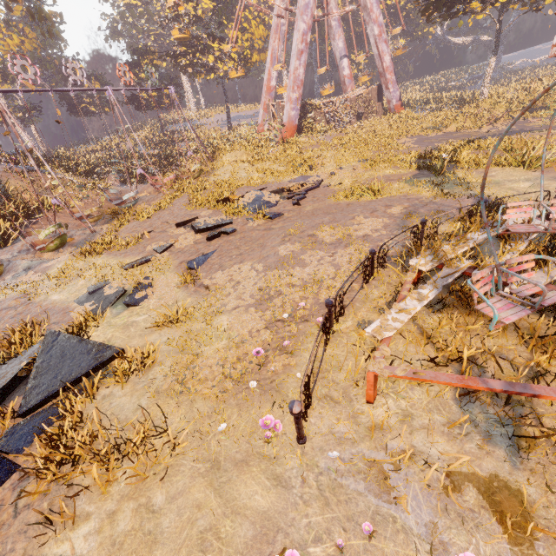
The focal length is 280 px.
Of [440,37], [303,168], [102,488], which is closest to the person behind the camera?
[102,488]

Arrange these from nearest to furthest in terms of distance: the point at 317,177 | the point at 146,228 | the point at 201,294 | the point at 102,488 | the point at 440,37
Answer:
the point at 102,488
the point at 201,294
the point at 146,228
the point at 317,177
the point at 440,37

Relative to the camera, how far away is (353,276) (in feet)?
21.2

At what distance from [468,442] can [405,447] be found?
2.39 ft

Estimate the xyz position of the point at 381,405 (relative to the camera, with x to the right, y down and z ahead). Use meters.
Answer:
(1.43, 1.75, 3.82)

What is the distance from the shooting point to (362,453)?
11.1 ft

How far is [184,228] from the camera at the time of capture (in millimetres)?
12273

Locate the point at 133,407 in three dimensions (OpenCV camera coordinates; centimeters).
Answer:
(-230, 207, 443)

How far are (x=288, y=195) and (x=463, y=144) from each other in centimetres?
1076

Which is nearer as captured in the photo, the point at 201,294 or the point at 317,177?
the point at 201,294

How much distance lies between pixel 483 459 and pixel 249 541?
2.70 metres

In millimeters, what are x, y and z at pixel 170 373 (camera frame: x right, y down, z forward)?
(-1895, 1680, 4910)

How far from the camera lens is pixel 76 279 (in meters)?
9.47

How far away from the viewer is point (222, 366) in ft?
15.3

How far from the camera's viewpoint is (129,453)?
368cm

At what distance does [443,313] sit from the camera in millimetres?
5164

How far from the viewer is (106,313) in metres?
6.99

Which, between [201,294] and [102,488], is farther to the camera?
[201,294]

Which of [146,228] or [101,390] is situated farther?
[146,228]

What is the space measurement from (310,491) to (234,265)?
6337mm

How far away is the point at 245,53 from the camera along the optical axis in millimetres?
34594

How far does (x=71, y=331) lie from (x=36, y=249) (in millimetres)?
8124

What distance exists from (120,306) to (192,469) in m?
5.47
